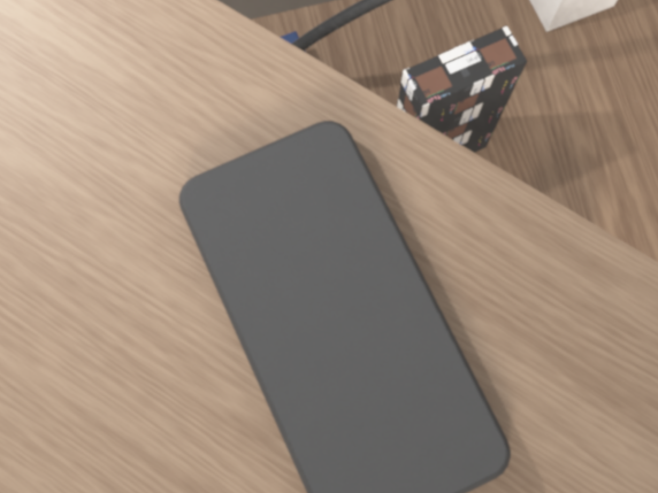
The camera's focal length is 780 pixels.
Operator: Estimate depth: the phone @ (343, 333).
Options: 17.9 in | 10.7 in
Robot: 10.7 in
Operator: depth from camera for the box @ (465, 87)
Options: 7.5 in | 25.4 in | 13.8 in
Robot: 25.4 in
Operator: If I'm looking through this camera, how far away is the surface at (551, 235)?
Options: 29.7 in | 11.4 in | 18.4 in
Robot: 11.4 in
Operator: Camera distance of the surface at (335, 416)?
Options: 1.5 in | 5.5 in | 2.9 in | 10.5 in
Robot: 10.5 in
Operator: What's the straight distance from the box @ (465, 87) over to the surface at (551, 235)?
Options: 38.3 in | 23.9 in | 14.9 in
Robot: 14.9 in
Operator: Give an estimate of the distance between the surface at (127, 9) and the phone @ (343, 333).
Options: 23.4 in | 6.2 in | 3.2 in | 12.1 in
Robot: 6.2 in
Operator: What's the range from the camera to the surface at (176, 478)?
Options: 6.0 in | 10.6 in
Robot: 10.6 in
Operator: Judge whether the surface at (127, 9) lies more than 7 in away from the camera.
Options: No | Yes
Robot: Yes
